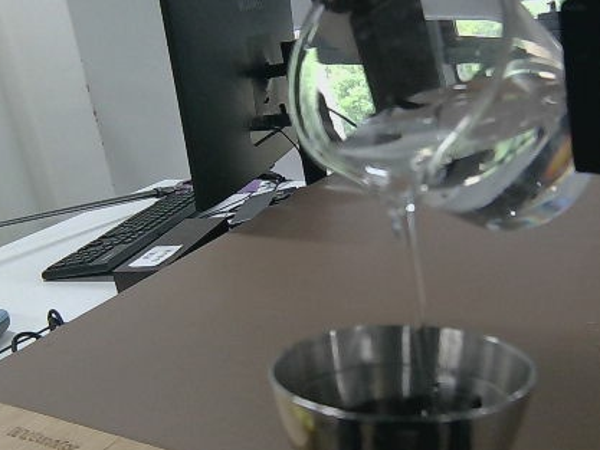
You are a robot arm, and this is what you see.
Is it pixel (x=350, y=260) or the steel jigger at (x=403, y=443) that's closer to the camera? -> steel jigger at (x=403, y=443)
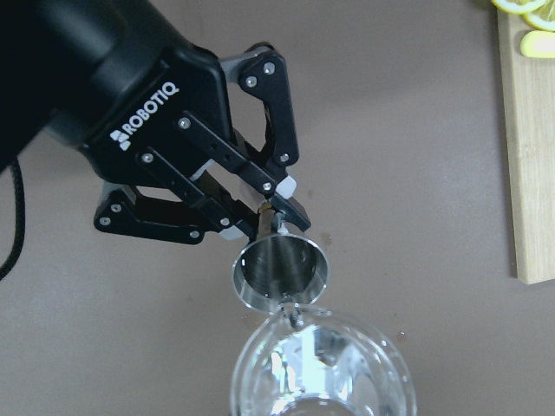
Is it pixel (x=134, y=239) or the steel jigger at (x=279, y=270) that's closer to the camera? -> steel jigger at (x=279, y=270)
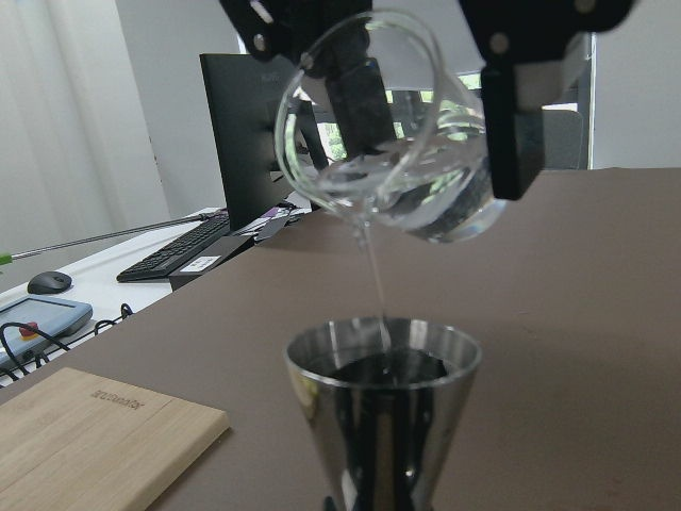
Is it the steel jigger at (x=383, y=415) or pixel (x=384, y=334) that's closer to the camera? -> steel jigger at (x=383, y=415)
